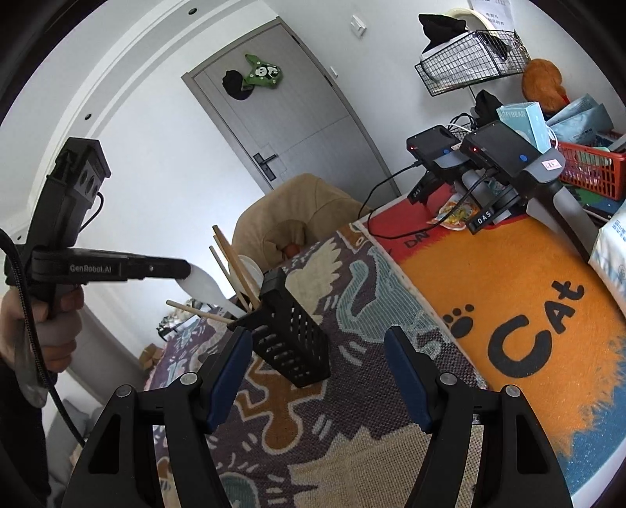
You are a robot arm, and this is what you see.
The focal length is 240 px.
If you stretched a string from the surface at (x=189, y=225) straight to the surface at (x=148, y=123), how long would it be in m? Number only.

0.95

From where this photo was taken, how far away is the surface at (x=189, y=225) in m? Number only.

1.70

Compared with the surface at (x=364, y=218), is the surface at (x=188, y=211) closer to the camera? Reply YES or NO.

NO

